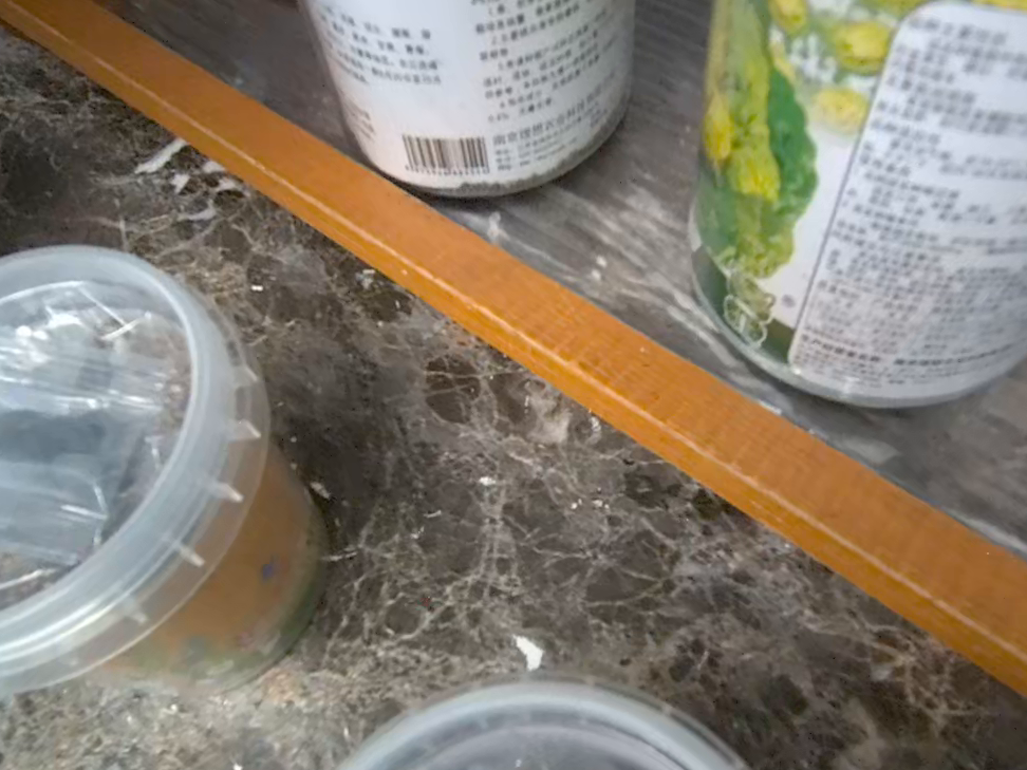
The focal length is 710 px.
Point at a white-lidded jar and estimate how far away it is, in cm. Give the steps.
Location: (48, 504)
Opposite edges: (38, 250), (57, 681)
Size in pixels = sqrt((57 - 38)^2 + (681 - 250)^2) = 431 px
Actual size ≈ 6.8 cm
Distance from the camera = focal length * actual size / size in pixels = 710 * 6.8 / 431 = 11.2 cm
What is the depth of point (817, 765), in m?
0.140
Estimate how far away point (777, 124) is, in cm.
11.2
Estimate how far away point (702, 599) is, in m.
0.156
